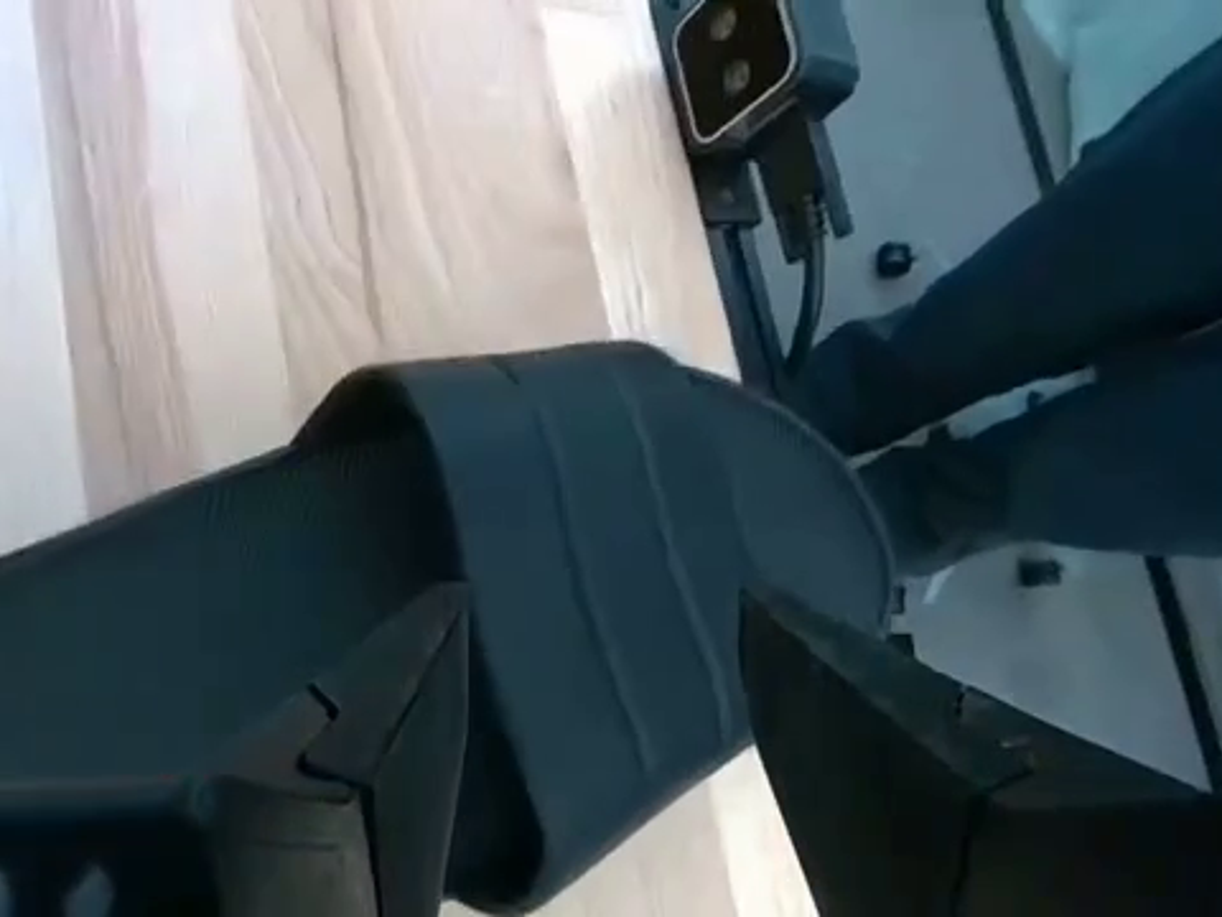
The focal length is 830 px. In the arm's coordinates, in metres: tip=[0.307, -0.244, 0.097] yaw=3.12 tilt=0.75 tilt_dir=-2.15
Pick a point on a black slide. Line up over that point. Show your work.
Black slide: pixel (579, 480)
Going straight down, the gripper lands at: (394, 645)
Offset right in the image ≈ 0.024 m
Offset up in the image ≈ 0.033 m
Image right, in the arm's axes = (cos(yaw), sin(yaw)) = (cos(3.12), sin(3.12)) = (-1.000, 0.022)
Image up, in the arm's axes = (-sin(yaw), cos(yaw)) = (-0.022, -1.000)
Move = offset right × image right + offset up × image up = 0.024 × (-1.000, 0.022) + 0.033 × (-0.022, -1.000) = (-0.025, -0.032) m
New position = tip + move = (0.307, -0.244) + (-0.025, -0.032) = (0.282, -0.276) m
Distance to move = √((-0.025)² + (-0.032)²) = 0.041 m
Lined up to begin with (within 0.02 m)? 0.041 ≥ 0.02, so no
